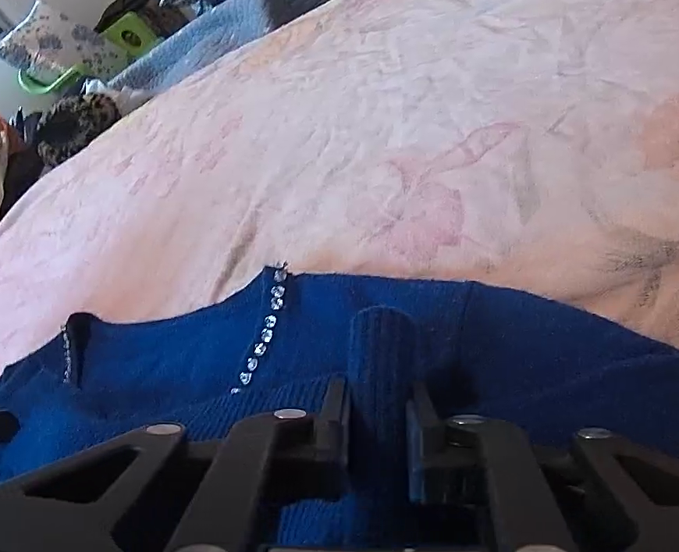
[request] Which of these two is further from the camera: the sweater at pixel [381, 357], the surface at [217, 180]?
[reply] The surface at [217, 180]
